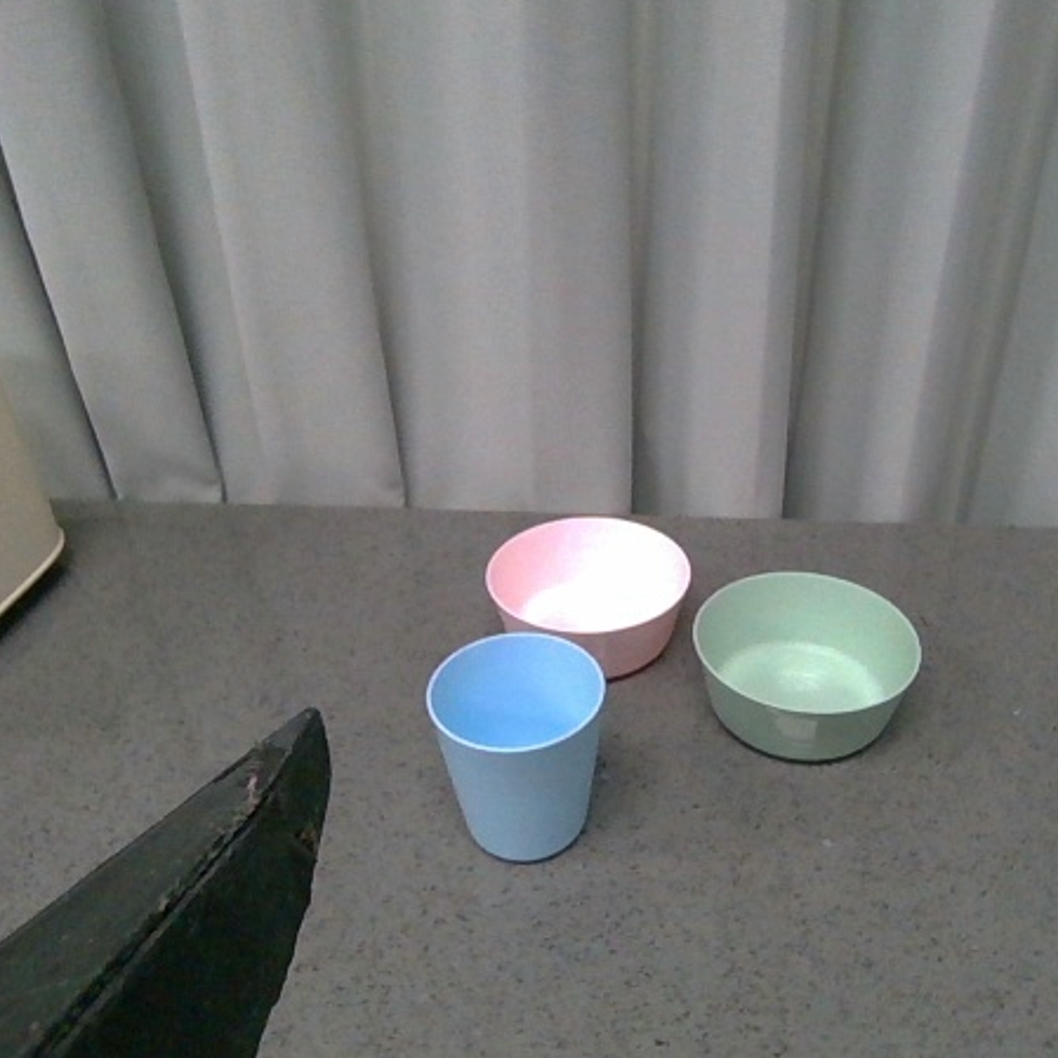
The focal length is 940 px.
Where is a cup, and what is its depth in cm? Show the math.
Pixel: (514, 701)
Opposite edges: (516, 635), (516, 861)
Apparent size = 861 − 635 = 226 px
Physical size ≈ 10.2 cm
Depth = focal length × physical size / apparent size = 940 × 10.2 / 226 = 42.4 cm
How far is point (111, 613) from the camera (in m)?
0.598
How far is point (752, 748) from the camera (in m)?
0.491
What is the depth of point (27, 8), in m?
0.523
